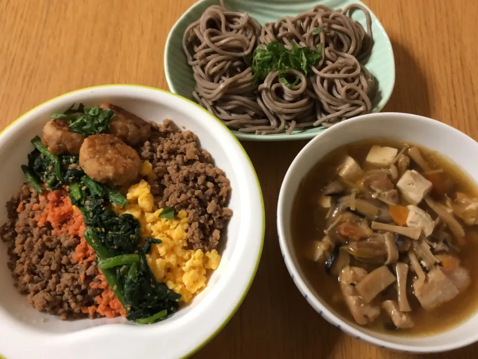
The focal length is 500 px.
How long is the shredded carrot at pixel [82, 251] in reality? No need to be exact. -> 0.10 metres
What would a ruler say the herb garnish at pixel [283, 61] is, lengthwise? No need to be exact. -> 0.06 metres
Estimate depth: the scrambled egg. No need to be exact. -> 0.36 metres
With the gripper opened to 0.1 metres, will the browned meatball at pixel [109, 160] fit between the fingers? -> Yes
length the green leafy vegetable at pixel [108, 232] please
No need to be exact. -> 0.15 metres
